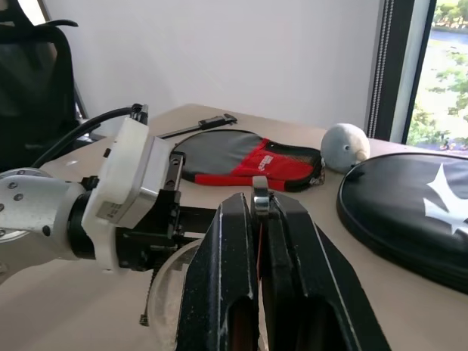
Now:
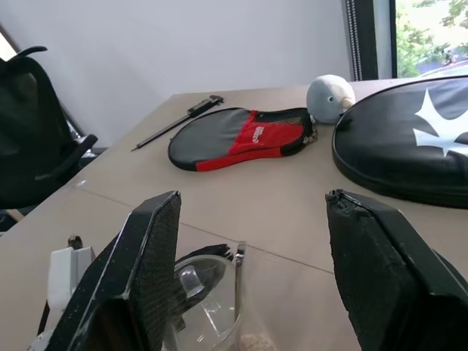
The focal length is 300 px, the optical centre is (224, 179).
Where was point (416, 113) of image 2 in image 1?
[428, 184]
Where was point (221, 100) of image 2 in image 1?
[235, 121]
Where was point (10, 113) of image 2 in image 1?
[20, 76]
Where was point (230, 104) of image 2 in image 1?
[243, 127]
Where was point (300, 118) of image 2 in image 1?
[311, 158]
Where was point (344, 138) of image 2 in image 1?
[352, 189]
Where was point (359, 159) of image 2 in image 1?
[364, 213]
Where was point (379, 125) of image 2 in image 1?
[389, 185]
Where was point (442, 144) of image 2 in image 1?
[451, 221]
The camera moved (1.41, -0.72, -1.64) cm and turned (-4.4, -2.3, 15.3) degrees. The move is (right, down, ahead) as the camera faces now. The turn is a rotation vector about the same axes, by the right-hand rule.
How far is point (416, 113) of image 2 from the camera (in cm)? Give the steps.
Match in image 1: (428, 184)
Lens distortion: small
Without the rotation = (428, 184) rotated by (4.4, 2.3, -15.3) degrees = (439, 103)
Shift in x = 439 − 416 = 23 px
Pixels from centre = 439 − 224 = 215 px
Depth = (focal length × move right − pixels from centre × move ahead) ÷ shift = (300 × 1.41 − 215 × (-1.64)) ÷ 23 = (423 − (-352.6)) ÷ 23 = 775.6 ÷ 23 = 33.7 cm
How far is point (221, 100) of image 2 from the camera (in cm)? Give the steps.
Match in image 1: (235, 121)
Lens distortion: small
Without the rotation = (235, 121) rotated by (4.4, 2.3, -15.3) degrees = (228, 94)
Shift in x = 228 − 221 = 7 px, too small to triangulate
Depth by eye ≈ 64.8 cm
